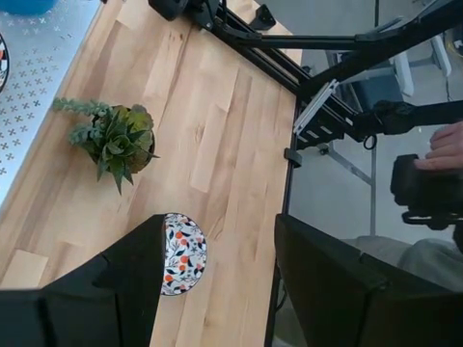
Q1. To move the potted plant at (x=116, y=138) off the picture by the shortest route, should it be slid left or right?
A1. left

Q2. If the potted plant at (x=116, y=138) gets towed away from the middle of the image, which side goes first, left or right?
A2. left

